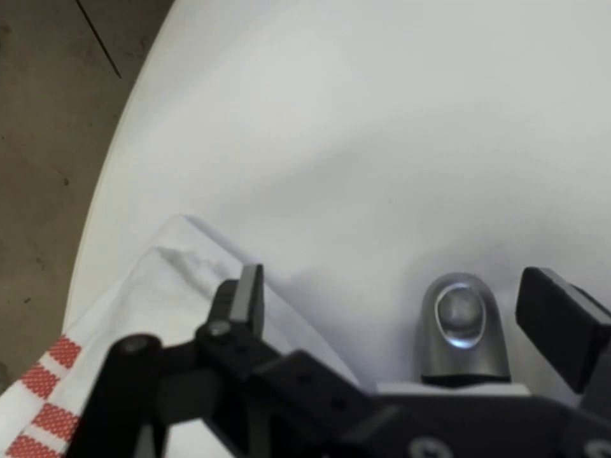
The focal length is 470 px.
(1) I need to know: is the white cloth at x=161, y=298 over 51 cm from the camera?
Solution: No.
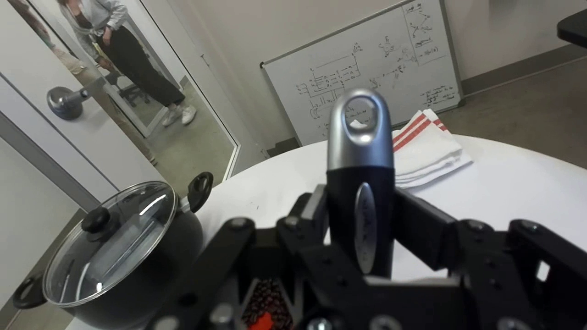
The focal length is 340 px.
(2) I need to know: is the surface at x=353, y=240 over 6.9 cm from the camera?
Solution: Yes.
